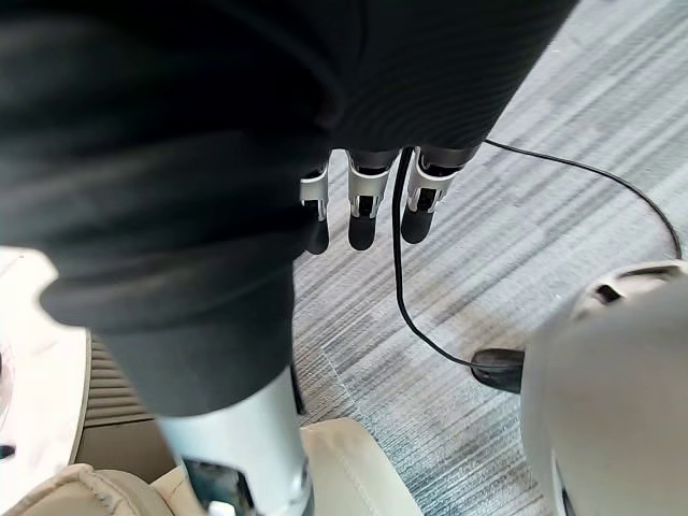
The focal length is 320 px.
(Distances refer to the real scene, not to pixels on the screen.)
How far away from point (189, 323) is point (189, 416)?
0.064ft

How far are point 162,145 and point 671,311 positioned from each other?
0.635 ft

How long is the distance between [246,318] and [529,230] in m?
0.626

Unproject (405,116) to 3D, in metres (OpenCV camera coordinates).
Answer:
(0.016, -0.037, 0.077)

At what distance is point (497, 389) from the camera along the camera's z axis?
21.00 inches

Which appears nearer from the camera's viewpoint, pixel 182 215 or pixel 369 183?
pixel 182 215

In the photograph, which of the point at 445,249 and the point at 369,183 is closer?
the point at 369,183

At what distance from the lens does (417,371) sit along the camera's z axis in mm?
579

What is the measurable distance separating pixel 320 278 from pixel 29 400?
50.4 cm

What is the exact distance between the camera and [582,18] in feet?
2.041

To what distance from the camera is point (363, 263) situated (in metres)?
0.662

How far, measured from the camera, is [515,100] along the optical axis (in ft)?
2.076

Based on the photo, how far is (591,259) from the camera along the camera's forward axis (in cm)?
52.7

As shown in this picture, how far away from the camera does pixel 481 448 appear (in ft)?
1.718

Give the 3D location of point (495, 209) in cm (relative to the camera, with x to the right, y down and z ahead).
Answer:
(29.3, -11.6, 60.0)

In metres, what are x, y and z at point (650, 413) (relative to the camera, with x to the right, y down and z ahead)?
(0.124, 0.056, 0.126)

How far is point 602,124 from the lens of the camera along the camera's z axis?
0.568 metres

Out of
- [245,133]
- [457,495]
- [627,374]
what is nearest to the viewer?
[245,133]

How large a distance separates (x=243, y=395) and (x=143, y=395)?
1.9 cm

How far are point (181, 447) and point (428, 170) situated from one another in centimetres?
12.0

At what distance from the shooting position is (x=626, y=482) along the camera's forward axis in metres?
0.124

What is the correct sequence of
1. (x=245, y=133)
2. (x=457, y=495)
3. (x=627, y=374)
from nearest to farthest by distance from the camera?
1. (x=245, y=133)
2. (x=627, y=374)
3. (x=457, y=495)

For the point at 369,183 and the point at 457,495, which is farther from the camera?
the point at 457,495
